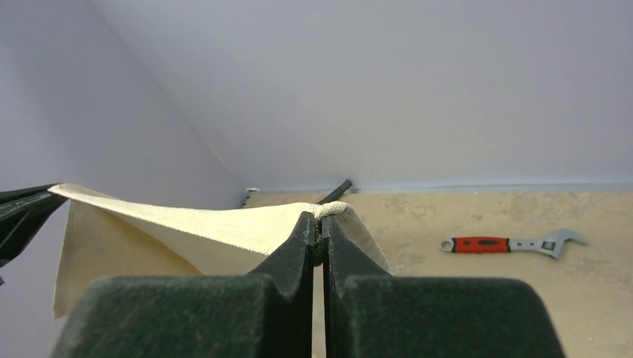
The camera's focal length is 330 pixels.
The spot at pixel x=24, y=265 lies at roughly 24 inches from the camera.
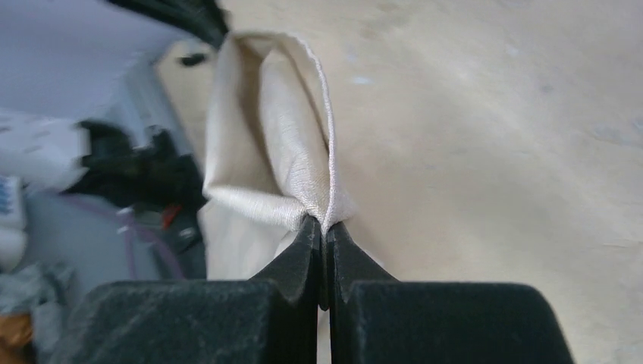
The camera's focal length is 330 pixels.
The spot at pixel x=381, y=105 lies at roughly 14 inches from the camera.
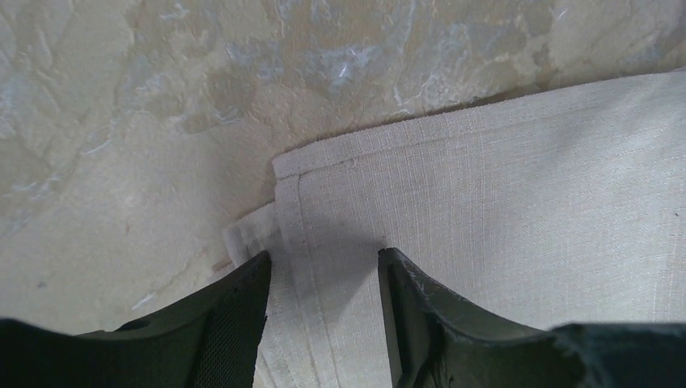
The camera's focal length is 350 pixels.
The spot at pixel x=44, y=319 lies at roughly 6 inches from the camera.
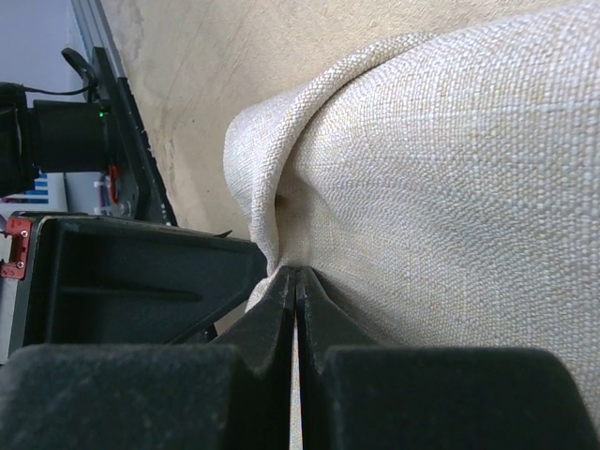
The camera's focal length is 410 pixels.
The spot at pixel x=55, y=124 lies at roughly 13 inches from the camera.
